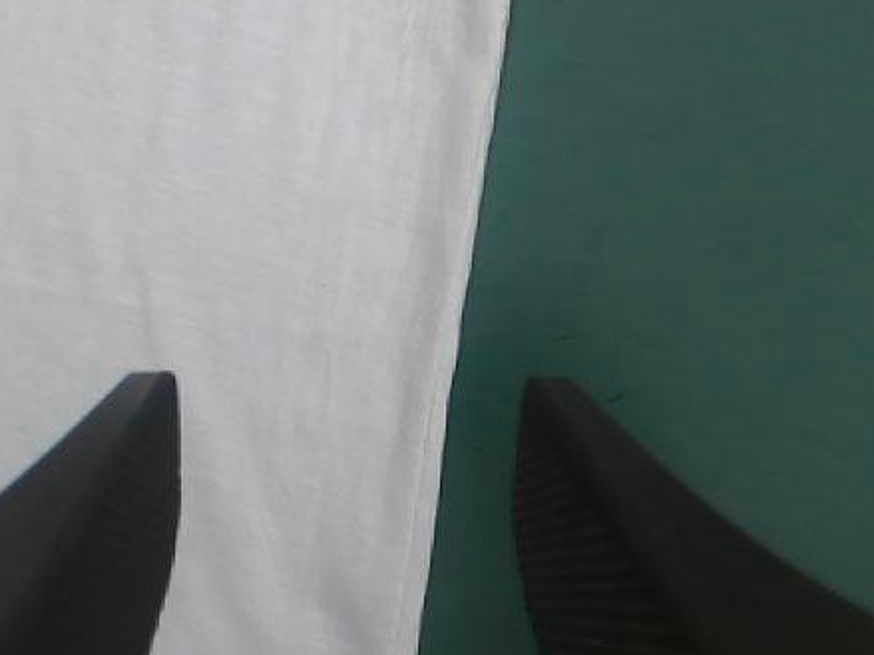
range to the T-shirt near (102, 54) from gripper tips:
246 mm
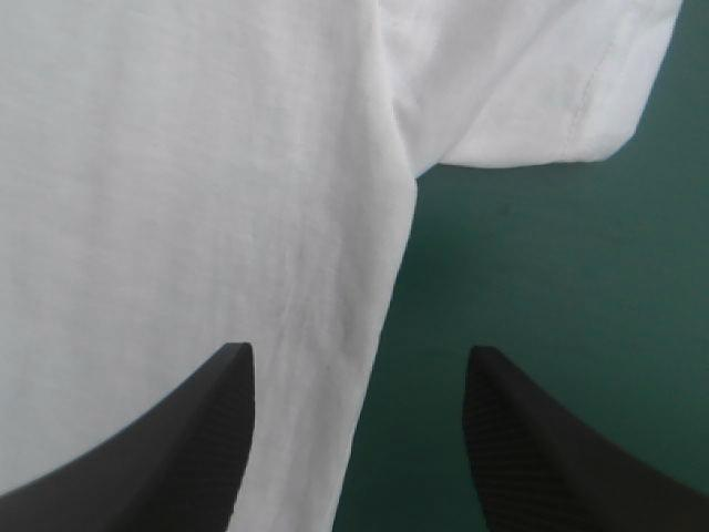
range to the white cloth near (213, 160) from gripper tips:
90 mm
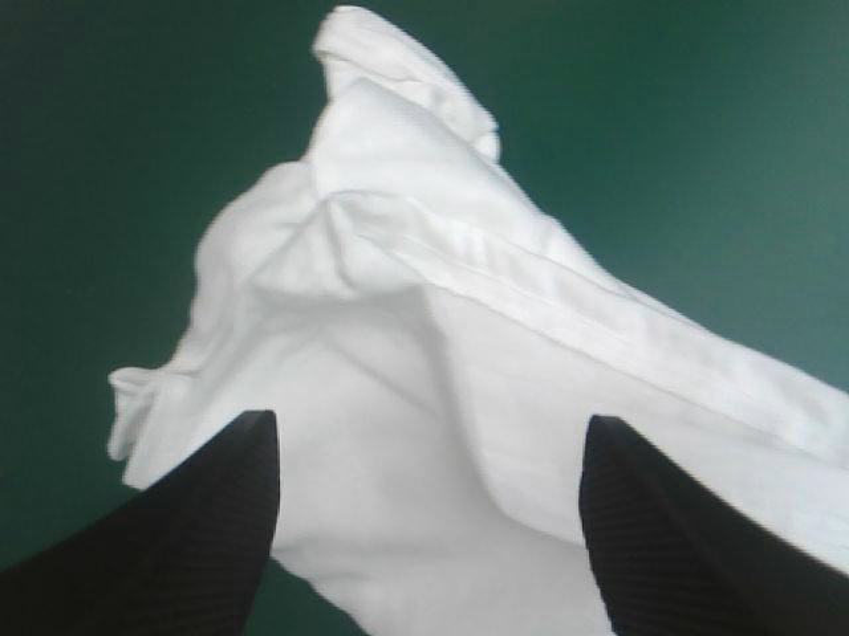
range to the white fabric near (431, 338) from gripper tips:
128 mm
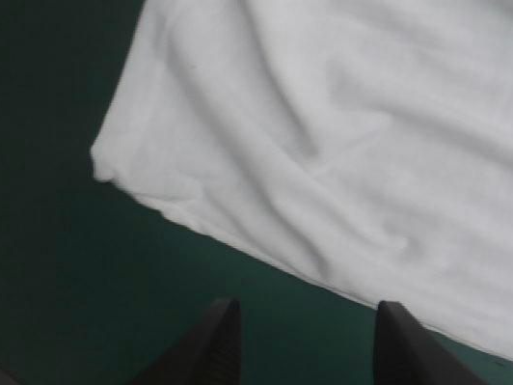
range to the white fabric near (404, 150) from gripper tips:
145 mm
